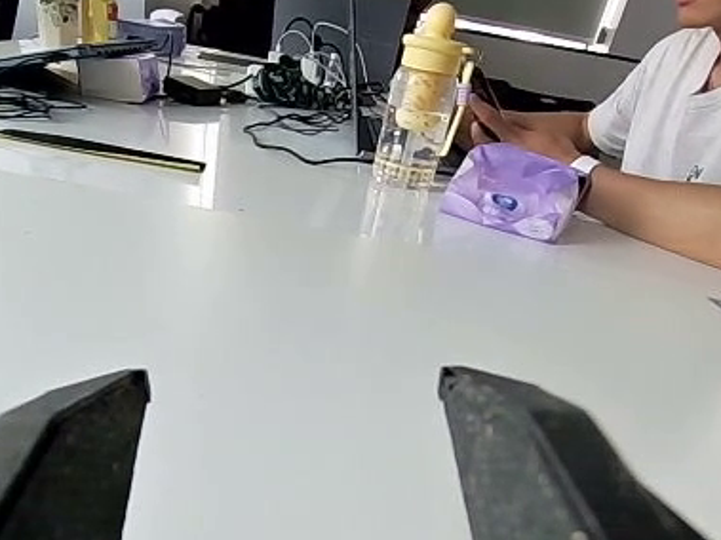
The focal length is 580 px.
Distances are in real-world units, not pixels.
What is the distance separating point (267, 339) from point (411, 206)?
345 mm

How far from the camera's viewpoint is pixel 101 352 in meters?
0.26

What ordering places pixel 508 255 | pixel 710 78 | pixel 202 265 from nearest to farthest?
pixel 202 265 < pixel 508 255 < pixel 710 78

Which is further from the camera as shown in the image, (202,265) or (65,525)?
(202,265)

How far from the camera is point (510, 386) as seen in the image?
0.09 m

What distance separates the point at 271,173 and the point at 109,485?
1.895 ft

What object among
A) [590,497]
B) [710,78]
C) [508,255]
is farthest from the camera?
[710,78]

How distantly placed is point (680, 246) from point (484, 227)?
0.693 ft

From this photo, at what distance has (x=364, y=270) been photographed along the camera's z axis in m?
0.42

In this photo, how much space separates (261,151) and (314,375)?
1.630 ft

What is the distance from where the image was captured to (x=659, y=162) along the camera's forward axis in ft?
2.77

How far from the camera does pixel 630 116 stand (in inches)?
36.98

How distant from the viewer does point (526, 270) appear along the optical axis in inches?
19.36

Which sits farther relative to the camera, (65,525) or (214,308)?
(214,308)

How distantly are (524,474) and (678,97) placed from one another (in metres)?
0.91

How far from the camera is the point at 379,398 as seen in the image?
0.27 meters

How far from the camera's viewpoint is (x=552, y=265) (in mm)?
522

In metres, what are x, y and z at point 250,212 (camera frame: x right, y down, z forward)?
(-0.095, -0.049, 0.501)

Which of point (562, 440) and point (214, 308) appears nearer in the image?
point (562, 440)

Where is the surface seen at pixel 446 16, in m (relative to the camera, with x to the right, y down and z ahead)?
(0.086, -0.259, 0.649)

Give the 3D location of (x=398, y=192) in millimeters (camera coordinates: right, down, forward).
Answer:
(41, -84, 667)

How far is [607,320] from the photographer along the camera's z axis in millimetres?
424

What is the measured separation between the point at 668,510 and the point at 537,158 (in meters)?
0.58
